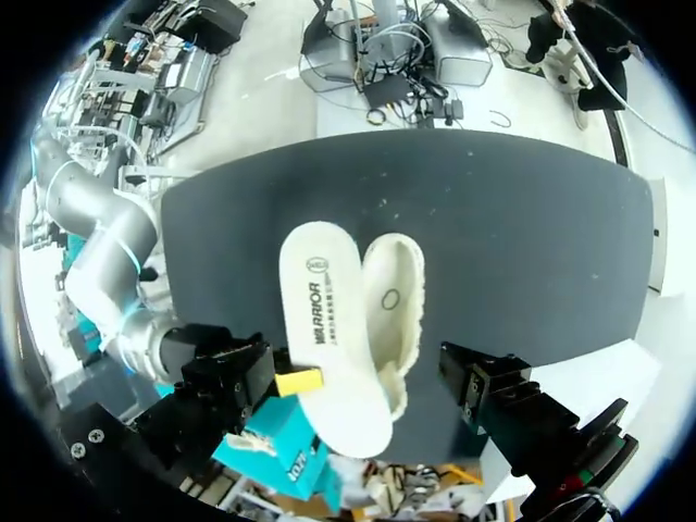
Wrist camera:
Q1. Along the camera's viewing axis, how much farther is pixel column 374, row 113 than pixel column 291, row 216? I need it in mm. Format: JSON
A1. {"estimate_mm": 508}

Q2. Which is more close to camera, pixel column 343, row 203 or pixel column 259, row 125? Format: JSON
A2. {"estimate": "pixel column 343, row 203"}

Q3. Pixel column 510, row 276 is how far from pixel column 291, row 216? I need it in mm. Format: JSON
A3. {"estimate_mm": 336}

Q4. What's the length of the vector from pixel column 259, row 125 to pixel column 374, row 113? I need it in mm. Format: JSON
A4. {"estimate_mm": 700}

